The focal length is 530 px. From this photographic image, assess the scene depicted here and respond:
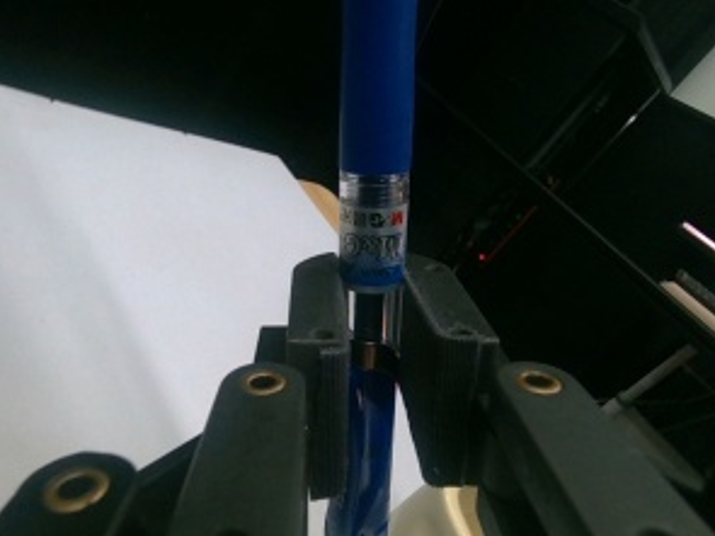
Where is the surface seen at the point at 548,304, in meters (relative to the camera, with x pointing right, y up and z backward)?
(0.638, -0.122, -1.835)

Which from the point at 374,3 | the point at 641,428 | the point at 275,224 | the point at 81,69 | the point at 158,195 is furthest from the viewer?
the point at 641,428

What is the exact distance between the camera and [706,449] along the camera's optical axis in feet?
5.631

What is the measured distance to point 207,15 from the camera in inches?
43.78

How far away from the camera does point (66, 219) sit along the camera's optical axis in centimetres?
30.7

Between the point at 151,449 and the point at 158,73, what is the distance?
110.6 cm

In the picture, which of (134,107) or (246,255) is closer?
(246,255)

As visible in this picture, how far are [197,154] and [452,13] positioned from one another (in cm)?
108.2

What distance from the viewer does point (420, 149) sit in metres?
1.475

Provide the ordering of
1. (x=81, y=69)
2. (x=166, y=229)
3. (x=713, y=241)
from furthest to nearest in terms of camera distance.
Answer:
(x=713, y=241) → (x=81, y=69) → (x=166, y=229)

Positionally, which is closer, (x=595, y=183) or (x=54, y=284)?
(x=54, y=284)

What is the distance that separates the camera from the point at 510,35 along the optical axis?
135.8 centimetres

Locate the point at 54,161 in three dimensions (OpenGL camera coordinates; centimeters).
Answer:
(-20.6, 7.3, -34.0)

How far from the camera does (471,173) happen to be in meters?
1.491

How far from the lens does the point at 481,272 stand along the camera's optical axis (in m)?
2.111

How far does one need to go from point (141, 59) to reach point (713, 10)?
1.875 m

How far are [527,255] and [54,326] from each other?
6.211 ft

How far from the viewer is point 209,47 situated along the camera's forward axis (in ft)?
3.834

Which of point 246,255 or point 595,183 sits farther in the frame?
point 595,183

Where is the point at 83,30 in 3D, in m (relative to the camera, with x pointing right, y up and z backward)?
(-0.543, 0.471, -0.990)

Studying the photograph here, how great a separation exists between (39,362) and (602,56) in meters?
1.483

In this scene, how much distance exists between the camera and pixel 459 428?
7.2 centimetres

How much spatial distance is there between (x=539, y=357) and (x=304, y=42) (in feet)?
4.026
